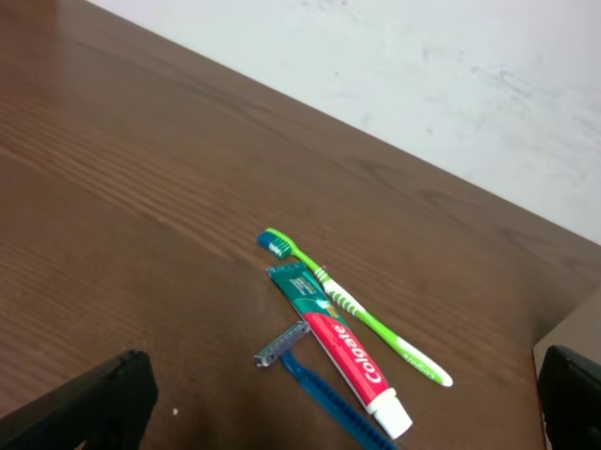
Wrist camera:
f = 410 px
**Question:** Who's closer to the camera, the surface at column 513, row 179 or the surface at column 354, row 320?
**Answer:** the surface at column 354, row 320

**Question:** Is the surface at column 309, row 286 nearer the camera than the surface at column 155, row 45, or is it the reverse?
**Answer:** the surface at column 309, row 286

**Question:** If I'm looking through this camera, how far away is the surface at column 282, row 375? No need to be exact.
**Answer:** 26 cm

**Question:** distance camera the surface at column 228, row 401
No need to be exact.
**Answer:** 23 cm

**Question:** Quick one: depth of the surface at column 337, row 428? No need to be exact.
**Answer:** 24 cm

